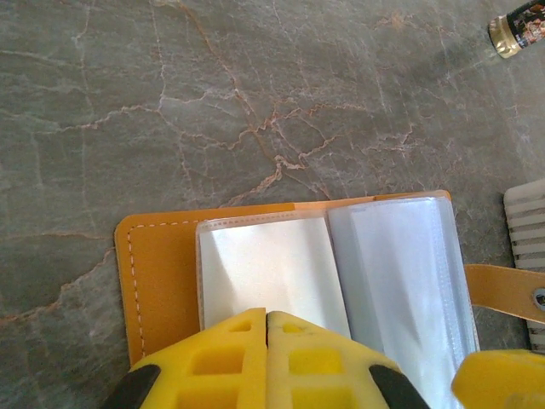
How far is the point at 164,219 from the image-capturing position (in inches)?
3.70

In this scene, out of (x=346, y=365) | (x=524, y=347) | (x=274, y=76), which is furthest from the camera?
(x=524, y=347)

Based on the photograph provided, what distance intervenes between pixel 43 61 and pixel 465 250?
0.217 m

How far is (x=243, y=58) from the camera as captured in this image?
0.125m

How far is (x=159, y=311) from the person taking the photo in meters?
0.088

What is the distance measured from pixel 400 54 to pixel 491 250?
140mm

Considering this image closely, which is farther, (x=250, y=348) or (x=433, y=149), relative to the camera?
(x=433, y=149)

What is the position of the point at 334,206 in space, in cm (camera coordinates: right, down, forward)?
(2.7, 0.1, 13.6)

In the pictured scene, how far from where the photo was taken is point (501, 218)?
0.241m

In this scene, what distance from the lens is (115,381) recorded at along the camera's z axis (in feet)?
0.258

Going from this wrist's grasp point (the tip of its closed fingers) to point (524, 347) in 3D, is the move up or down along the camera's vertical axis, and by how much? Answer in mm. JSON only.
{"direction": "down", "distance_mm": 57}

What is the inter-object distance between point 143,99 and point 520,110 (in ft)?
1.233

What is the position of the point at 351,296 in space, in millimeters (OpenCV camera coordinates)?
(30, 33, 122)

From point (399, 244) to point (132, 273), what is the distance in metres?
0.099

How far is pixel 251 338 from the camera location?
0.074m

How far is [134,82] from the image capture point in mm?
98

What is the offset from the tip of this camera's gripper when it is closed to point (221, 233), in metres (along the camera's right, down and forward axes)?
(-0.014, -0.027, 0.001)

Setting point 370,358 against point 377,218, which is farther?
point 377,218

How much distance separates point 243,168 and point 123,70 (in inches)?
1.83

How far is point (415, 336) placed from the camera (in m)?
0.129

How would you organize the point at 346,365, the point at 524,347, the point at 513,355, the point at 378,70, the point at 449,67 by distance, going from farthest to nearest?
the point at 449,67 → the point at 524,347 → the point at 378,70 → the point at 513,355 → the point at 346,365

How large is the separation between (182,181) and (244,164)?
0.024 m

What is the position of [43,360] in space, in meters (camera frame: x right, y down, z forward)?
(-0.048, 0.034, 0.072)

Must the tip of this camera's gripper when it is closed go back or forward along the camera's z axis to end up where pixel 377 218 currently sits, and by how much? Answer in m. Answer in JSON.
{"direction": "forward", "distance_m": 0.036}

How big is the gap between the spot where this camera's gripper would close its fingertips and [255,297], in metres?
0.010

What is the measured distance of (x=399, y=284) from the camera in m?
0.129

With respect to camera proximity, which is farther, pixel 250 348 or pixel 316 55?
pixel 316 55
